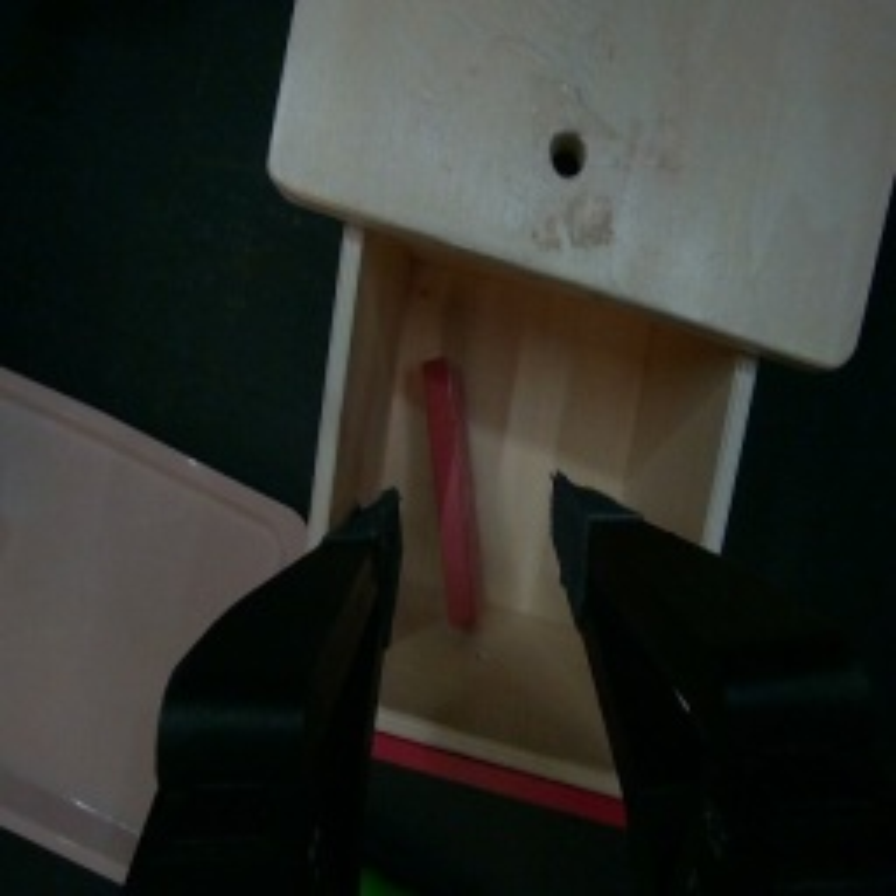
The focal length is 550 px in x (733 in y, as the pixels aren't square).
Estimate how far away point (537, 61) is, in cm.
13.0
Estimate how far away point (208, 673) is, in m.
0.074
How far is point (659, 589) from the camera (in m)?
0.089
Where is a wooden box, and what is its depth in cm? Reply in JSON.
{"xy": [603, 141], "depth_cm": 12.9}
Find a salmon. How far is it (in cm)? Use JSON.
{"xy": [449, 474], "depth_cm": 22.3}
